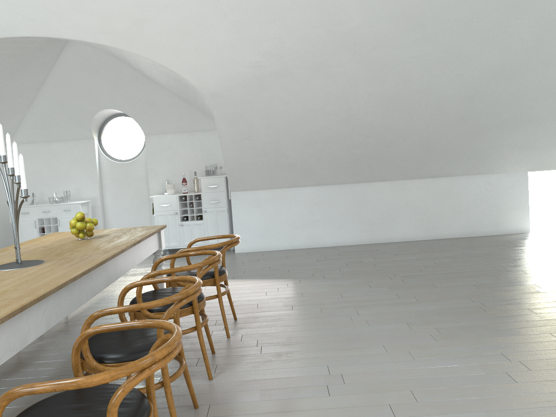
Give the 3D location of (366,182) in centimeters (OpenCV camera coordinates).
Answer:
(130, -17, 706)

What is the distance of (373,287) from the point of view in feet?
15.5

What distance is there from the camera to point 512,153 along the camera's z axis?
21.9 ft

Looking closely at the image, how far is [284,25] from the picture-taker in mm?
4664

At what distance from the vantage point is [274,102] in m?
5.54

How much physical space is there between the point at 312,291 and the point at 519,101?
3.45 metres

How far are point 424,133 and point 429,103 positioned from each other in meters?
0.57

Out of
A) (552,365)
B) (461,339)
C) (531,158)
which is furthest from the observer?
(531,158)

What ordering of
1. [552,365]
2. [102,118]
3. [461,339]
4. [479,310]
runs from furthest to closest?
[102,118]
[479,310]
[461,339]
[552,365]

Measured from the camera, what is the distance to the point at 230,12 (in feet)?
14.8

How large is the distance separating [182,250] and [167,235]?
3.90m

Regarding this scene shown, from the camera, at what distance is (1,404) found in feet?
4.44

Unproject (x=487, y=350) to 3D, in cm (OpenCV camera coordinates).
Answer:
(133, 99, 306)

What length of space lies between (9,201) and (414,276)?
3839 millimetres

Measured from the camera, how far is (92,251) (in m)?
3.05

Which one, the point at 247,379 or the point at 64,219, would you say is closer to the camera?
the point at 247,379

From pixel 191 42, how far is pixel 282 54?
93 centimetres

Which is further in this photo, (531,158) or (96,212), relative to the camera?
(96,212)

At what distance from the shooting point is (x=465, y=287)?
450cm

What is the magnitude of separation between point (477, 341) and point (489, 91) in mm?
3425

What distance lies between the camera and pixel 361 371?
2.88 m

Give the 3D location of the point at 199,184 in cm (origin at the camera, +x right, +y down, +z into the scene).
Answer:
(-127, -16, 777)

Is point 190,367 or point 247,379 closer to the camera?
point 247,379
